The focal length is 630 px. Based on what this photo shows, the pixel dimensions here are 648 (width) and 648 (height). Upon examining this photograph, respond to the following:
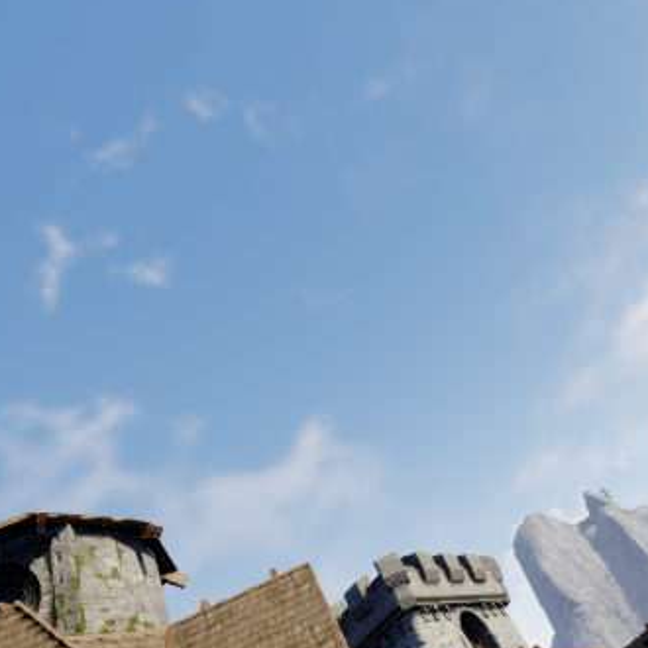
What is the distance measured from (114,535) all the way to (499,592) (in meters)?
33.7

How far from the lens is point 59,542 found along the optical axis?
13621 millimetres

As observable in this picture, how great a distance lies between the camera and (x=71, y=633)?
40.1 ft

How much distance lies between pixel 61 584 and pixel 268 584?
13.1 feet

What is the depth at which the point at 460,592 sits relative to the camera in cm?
3816

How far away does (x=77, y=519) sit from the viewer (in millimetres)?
14018

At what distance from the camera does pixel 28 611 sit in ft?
33.2

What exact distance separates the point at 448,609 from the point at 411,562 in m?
3.38

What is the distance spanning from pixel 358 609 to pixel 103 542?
26.2 metres

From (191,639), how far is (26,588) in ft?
11.9

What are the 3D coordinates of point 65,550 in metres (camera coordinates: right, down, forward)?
(-5.17, 4.79, 13.47)

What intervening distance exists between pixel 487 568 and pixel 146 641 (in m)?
35.1

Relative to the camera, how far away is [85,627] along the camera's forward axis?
1247cm

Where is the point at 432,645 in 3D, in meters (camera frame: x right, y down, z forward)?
(6.15, 17.87, 33.71)

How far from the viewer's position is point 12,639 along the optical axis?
9.57 metres

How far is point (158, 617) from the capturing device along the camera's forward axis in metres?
14.1

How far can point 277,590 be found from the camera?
42.1 feet

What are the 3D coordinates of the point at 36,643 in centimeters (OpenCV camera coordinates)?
(-397, 459, 929)
